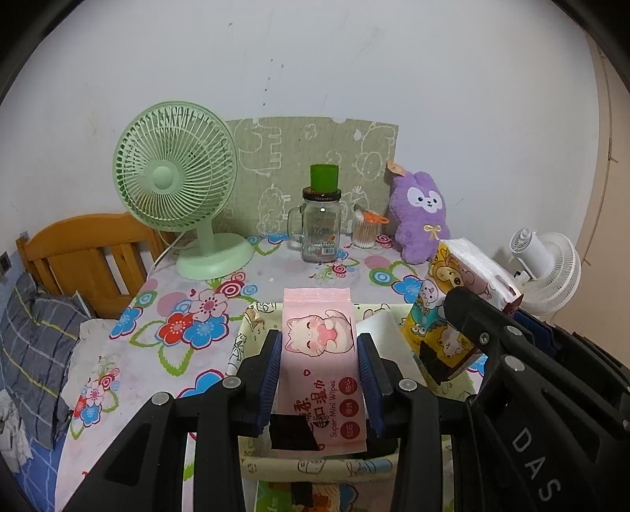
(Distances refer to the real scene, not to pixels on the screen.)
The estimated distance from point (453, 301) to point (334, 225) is 35.4 cm.
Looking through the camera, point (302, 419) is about 9.5 cm away.
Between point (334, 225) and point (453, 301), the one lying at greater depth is point (334, 225).
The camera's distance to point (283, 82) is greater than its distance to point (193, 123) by 14.0 cm.
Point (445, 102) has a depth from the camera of 41.8 cm.
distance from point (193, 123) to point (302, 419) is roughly 35.2 cm
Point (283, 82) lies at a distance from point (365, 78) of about 17.8 cm.
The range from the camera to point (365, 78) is 39.2 cm.
